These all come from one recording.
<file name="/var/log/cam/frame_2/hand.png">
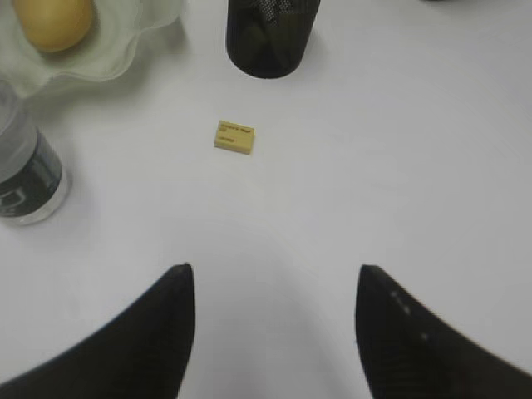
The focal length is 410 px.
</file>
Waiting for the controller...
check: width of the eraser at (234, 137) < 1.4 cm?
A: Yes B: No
B: No
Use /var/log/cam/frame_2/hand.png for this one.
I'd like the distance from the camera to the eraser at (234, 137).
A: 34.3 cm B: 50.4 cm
A: 34.3 cm
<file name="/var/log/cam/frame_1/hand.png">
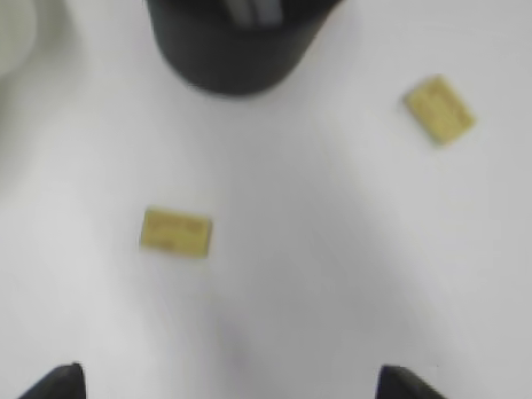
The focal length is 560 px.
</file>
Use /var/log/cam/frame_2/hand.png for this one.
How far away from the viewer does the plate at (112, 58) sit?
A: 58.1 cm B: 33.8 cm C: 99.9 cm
B: 33.8 cm
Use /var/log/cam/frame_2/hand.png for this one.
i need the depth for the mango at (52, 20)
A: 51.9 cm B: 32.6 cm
B: 32.6 cm
